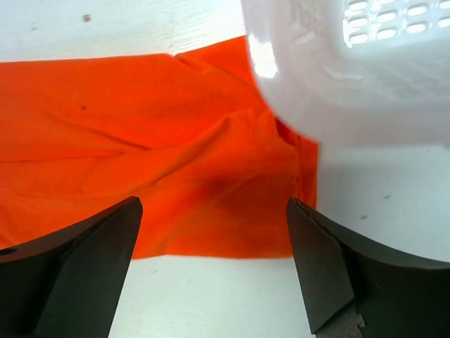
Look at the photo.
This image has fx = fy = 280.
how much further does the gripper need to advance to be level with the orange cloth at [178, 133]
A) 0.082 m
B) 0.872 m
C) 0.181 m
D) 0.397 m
A
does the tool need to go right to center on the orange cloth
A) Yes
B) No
B
